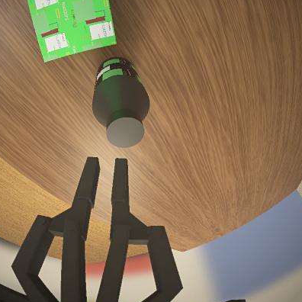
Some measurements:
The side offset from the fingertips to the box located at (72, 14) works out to 1.9 inches to the left.
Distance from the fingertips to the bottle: 2.3 inches.
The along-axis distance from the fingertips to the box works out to 4.6 inches.
